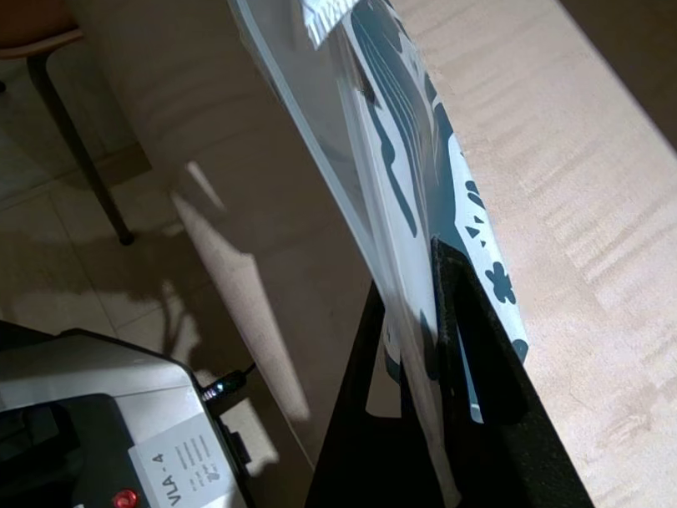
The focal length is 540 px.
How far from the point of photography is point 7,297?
0.95 m

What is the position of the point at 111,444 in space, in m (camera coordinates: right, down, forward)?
(-0.270, 0.227, 0.651)

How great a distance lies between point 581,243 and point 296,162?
0.13 m

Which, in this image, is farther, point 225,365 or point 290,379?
point 225,365

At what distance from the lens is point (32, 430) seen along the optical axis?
0.68 m

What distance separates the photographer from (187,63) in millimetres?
243

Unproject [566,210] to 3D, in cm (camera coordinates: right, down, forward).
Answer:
(10.0, -1.9, 23.0)

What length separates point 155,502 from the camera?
62.6 centimetres

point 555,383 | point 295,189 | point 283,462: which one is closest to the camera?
point 555,383

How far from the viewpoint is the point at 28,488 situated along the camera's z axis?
0.66m

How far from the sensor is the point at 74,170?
1027mm

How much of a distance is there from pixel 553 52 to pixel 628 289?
0.12m

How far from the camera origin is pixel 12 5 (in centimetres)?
58.7

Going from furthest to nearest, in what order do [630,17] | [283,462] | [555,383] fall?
[283,462]
[630,17]
[555,383]

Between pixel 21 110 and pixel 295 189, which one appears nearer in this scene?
pixel 295 189

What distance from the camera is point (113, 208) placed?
35.86 inches

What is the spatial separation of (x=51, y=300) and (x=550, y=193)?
0.93 metres

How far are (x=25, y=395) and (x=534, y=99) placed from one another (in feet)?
2.20

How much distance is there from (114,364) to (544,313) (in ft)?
1.96

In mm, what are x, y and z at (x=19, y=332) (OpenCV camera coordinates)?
(-406, 101, 709)

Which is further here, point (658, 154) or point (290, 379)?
point (658, 154)

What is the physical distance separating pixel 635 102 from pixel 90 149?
100.1 centimetres

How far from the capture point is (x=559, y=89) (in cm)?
25.2
